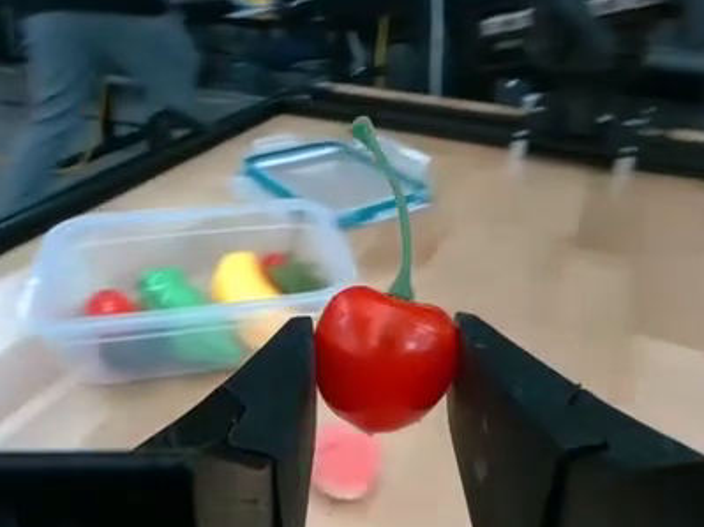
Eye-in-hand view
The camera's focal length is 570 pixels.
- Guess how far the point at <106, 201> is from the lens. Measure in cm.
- around 50 centimetres
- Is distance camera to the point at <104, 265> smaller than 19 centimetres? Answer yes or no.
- no
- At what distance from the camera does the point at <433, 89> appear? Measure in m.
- around 1.00 metres
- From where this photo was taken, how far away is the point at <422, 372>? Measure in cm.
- around 9 centimetres
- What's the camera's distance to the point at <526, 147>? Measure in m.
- around 0.63 metres
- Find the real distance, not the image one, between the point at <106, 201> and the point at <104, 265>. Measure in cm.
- around 15 centimetres
